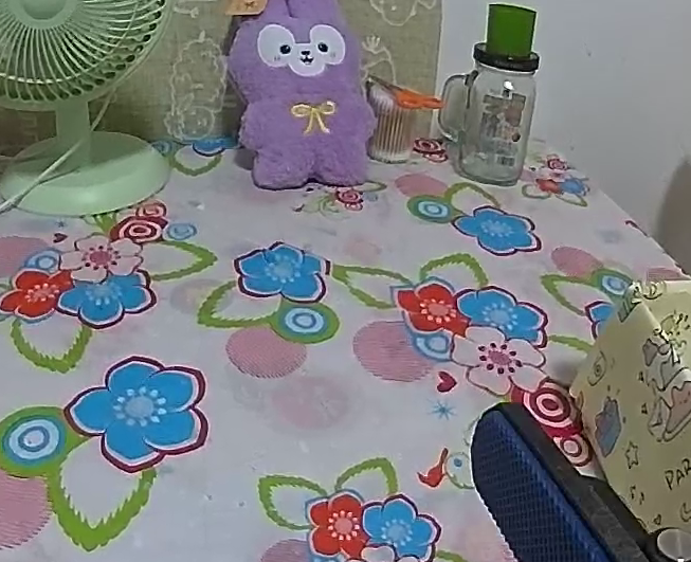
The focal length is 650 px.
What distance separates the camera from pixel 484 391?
41.9 centimetres

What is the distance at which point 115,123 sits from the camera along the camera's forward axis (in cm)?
70.3

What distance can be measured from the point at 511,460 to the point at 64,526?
0.267m

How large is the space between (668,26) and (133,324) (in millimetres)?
816

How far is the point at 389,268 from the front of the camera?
53.3cm

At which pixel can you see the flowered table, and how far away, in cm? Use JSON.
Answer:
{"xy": [246, 402], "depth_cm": 38.7}

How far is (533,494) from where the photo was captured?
97mm

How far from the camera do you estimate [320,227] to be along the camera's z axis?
1.910 feet

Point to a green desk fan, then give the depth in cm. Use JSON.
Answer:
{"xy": [50, 64], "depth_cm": 44.5}

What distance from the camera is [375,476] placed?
0.351 m

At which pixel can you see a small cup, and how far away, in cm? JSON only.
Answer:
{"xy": [394, 127], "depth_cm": 69.8}

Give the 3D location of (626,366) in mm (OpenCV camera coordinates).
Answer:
(159, 50, 339)

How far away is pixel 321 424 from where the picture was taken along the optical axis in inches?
14.94

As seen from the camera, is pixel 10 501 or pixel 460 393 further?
pixel 460 393

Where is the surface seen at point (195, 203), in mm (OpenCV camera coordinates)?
(-140, -72, 595)

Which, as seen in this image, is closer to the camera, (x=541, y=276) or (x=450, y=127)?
(x=541, y=276)

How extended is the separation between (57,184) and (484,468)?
545mm

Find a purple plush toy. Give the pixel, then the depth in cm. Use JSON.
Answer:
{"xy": [304, 95], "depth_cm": 61.4}

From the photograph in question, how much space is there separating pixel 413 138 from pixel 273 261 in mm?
279

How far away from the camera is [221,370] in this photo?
410 mm

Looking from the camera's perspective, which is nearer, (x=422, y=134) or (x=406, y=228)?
(x=406, y=228)

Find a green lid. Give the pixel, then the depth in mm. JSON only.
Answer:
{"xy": [511, 32], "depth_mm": 618}
